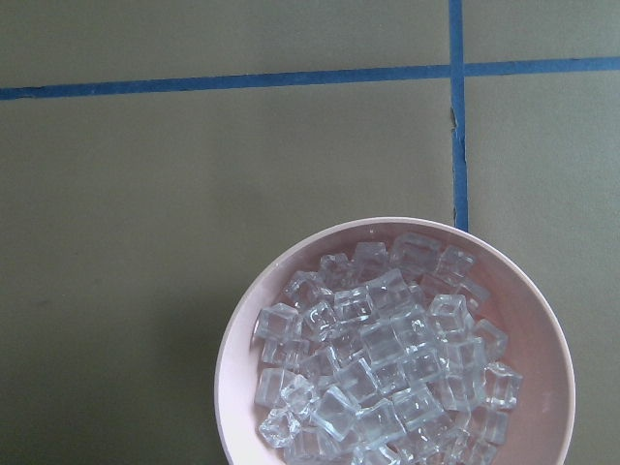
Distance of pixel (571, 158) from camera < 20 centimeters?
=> No.
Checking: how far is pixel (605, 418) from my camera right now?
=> 34.3 centimeters.
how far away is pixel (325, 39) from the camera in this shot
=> 35.3 centimeters.
